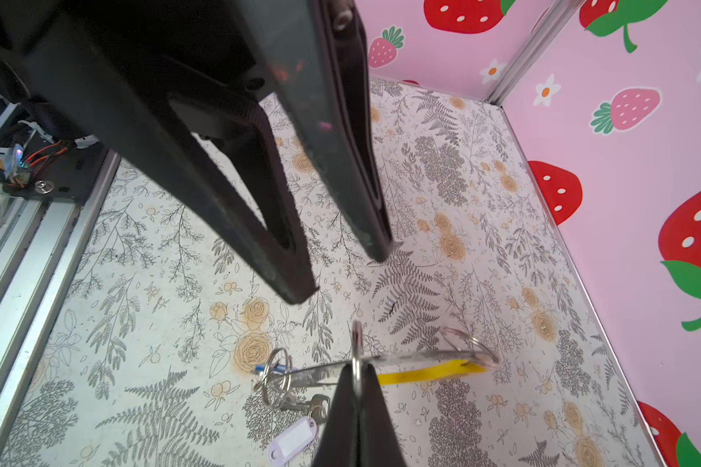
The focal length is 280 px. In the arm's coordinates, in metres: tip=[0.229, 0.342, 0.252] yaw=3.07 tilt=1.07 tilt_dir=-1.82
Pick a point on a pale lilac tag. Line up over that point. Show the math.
Pale lilac tag: pixel (293, 440)
Going straight down, the gripper lands at: (281, 404)
Offset right in the picture: about 0.015 m
Offset up in the picture: about -0.027 m
Picture right, in the arm's axes = (cos(yaw), sin(yaw)) = (cos(3.07), sin(3.07)) = (-0.997, 0.072)
Picture up, in the arm's axes = (-sin(yaw), cos(yaw)) = (-0.072, -0.997)
Move = offset right * picture right + offset up * picture up = 0.015 * (-0.997, 0.072) + (-0.027) * (-0.072, -0.997) = (-0.013, 0.028) m
Target = tip + move = (0.229, 0.342) + (-0.013, 0.028) = (0.216, 0.370) m
Distance to move = sqrt((-0.013)^2 + 0.028^2) = 0.031 m
Lined up already (within 0.02 m)? 0.031 >= 0.02, so no
